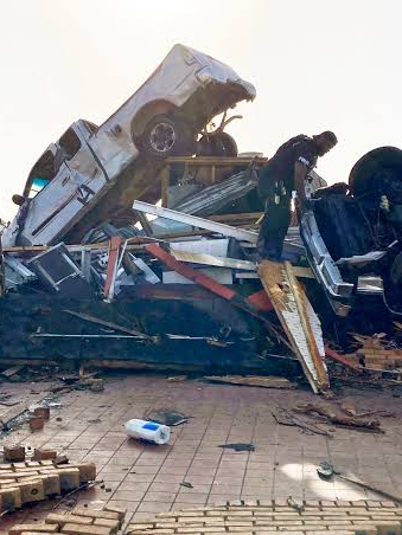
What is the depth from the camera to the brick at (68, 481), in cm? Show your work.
Edges: (68, 468), (68, 491)
Actual span across the line of sight ≈ 14.6 cm
Span in the image = 491 - 468 = 23 px
Focal length ≈ 670 px
Depth = focal length × actual span / span in the image = 670 × 14.6 / 23 = 425.3 cm
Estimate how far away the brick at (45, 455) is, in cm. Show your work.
Edges: (32, 454), (57, 456)
Actual span across the line of sight ≈ 16.6 cm
Span in the image = √((57 - 32)² + (456 - 454)²) = 25 px
Depth = focal length × actual span / span in the image = 670 × 16.6 / 25 = 444.9 cm
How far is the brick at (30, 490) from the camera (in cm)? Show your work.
Edges: (19, 487), (43, 487)
Actual span across the line of sight ≈ 14.6 cm
Span in the image = 43 - 19 = 24 px
Depth = focal length × actual span / span in the image = 670 × 14.6 / 24 = 407.6 cm
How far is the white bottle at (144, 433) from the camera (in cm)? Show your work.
Edges: (124, 425), (170, 437)
Actual span across the line of sight ≈ 37.4 cm
Span in the image = √((170 - 124)² + (437 - 425)²) = 48 px
Depth = focal length × actual span / span in the image = 670 × 37.4 / 48 = 522.0 cm
